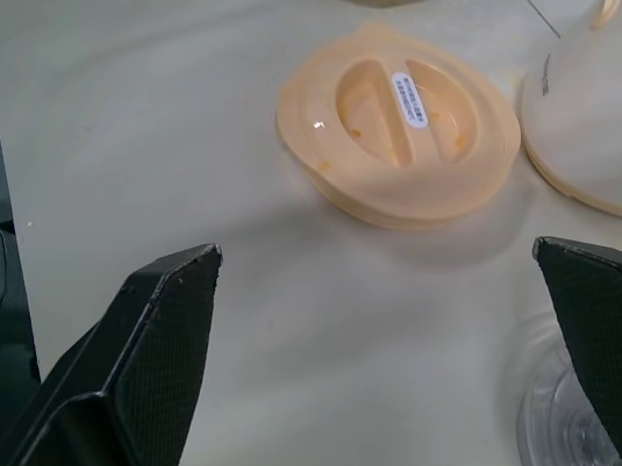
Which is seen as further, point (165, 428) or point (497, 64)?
point (497, 64)

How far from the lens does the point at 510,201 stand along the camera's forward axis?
256mm

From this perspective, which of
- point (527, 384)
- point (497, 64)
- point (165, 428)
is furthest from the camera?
point (497, 64)

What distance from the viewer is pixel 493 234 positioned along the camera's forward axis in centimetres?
24.5

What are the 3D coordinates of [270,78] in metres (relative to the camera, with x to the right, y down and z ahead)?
(-0.024, -0.091, 0.267)

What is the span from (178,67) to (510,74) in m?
0.218

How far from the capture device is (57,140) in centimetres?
23.1

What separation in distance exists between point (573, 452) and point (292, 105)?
204 millimetres

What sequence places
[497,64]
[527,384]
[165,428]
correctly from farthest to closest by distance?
[497,64] → [527,384] → [165,428]

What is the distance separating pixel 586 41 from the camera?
230 mm

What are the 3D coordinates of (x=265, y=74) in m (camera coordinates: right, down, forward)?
(-0.026, -0.093, 0.268)

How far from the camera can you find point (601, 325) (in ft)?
0.248

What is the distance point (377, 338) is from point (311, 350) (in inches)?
1.23

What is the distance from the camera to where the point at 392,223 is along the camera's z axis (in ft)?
0.741

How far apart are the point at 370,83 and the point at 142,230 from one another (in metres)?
0.141

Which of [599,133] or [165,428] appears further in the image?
[599,133]

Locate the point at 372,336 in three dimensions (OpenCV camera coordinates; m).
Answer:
(0.028, 0.047, 0.210)

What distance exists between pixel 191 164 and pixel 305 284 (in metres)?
0.085

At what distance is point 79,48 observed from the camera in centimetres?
25.7

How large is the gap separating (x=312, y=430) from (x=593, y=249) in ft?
0.462

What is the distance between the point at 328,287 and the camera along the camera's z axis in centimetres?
21.7

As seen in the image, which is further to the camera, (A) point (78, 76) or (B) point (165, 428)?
(A) point (78, 76)

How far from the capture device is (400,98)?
0.790 feet
